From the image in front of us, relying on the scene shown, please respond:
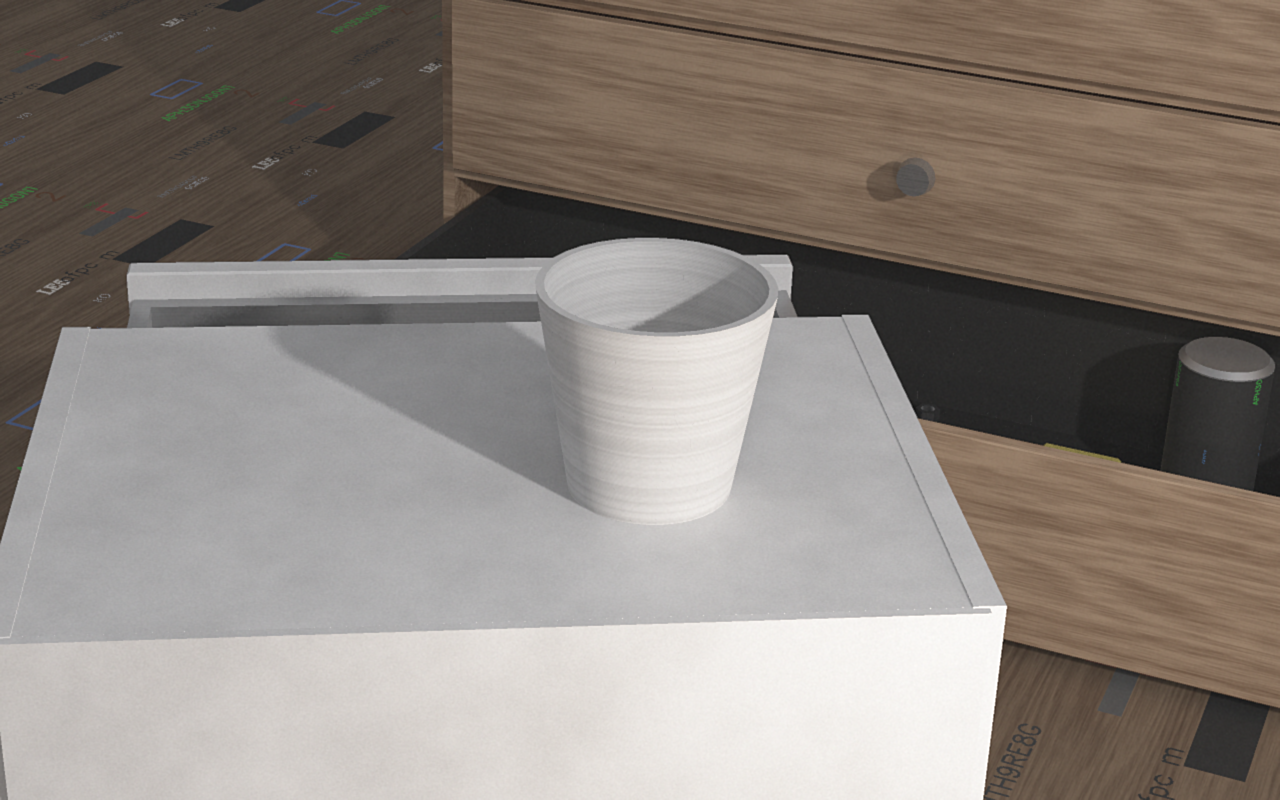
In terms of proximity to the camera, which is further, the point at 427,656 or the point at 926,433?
the point at 926,433

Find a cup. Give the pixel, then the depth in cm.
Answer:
[653, 388], 72.1 cm

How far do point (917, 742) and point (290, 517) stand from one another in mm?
220

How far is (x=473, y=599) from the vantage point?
70.8cm

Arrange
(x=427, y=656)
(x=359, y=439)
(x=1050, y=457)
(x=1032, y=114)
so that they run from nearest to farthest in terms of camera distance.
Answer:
(x=427, y=656) → (x=359, y=439) → (x=1050, y=457) → (x=1032, y=114)

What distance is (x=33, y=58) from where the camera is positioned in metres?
2.477

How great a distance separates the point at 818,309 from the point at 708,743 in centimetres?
106.4

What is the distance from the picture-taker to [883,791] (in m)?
0.737

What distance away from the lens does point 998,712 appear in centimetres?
140.2

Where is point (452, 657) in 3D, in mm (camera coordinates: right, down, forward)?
(-58, 80, 696)

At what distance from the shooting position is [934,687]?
0.721 m

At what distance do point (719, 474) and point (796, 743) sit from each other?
0.094 m

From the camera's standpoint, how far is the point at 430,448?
797 mm

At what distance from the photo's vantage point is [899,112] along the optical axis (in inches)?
62.63

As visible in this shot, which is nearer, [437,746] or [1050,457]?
[437,746]

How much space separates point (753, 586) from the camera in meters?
0.720

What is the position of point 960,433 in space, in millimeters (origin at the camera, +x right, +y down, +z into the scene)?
(202, 21, 1413)

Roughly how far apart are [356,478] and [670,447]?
116mm
